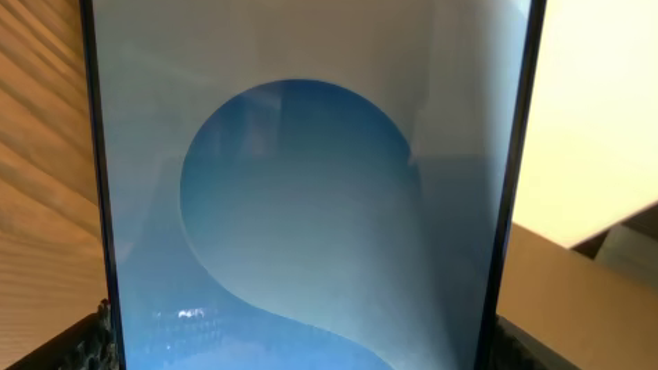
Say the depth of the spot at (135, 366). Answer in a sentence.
I'd estimate 8.9 cm.
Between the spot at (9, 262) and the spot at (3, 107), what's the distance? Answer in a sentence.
My estimate is 8.8 cm.
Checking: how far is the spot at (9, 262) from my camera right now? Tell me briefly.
Roughly 22.1 cm from the viewpoint.
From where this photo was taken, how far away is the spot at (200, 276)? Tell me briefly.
Roughly 8.4 cm.
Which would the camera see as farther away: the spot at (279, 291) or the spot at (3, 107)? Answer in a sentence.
That would be the spot at (3, 107).
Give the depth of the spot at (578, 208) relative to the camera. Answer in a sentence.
I'd say 69.3 cm.
